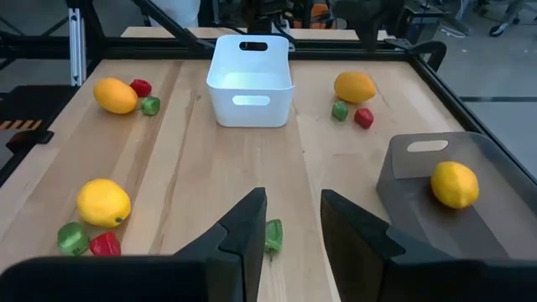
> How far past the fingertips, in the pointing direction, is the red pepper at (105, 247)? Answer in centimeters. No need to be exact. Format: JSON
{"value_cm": 14}
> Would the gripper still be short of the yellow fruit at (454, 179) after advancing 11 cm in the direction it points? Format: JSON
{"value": true}
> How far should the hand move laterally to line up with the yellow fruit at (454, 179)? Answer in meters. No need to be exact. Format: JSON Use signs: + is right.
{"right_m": 0.22}
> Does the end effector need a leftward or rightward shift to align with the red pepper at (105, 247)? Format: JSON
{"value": "left"}
